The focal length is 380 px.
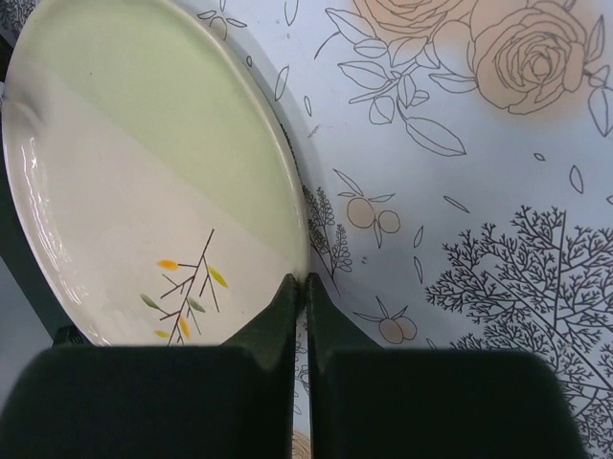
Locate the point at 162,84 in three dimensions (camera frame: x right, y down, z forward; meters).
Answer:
(-0.061, -0.063, 0.158)

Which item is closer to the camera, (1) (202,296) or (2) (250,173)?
(2) (250,173)

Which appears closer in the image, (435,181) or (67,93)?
(435,181)

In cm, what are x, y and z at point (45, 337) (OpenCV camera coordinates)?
(-22.1, 8.8, 31.4)

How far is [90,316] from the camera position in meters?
0.240

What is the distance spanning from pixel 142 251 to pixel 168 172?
5.0 centimetres

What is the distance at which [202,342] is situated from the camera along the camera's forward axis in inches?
7.66

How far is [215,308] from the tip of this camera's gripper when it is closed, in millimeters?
57

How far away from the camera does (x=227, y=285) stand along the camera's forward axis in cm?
17.4

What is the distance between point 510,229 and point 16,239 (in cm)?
33.4

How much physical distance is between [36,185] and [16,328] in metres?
0.194

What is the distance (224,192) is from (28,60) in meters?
0.140

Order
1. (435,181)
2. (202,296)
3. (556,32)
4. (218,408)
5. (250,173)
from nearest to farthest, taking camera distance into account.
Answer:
(218,408), (556,32), (435,181), (250,173), (202,296)

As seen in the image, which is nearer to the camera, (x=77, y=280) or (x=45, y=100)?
(x=45, y=100)

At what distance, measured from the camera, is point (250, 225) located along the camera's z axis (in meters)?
0.157

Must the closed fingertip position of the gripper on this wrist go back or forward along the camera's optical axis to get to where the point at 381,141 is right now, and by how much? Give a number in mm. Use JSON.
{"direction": "back", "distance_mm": 24}

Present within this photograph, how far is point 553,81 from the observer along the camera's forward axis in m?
0.097

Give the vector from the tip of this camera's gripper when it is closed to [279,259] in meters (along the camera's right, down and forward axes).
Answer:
(-0.010, -0.008, 0.005)

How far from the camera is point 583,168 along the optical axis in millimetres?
99

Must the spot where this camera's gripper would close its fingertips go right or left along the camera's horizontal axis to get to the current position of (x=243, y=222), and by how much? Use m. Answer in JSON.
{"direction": "left", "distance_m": 0.025}

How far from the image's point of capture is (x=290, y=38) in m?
0.130

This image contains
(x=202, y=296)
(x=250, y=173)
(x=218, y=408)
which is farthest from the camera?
(x=202, y=296)

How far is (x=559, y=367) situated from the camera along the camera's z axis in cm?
11.7

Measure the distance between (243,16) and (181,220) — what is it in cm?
9.1

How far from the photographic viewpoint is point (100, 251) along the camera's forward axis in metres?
0.215

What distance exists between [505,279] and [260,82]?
0.361 ft

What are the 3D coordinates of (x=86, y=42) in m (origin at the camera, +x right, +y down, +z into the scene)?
(-0.102, -0.089, 0.173)
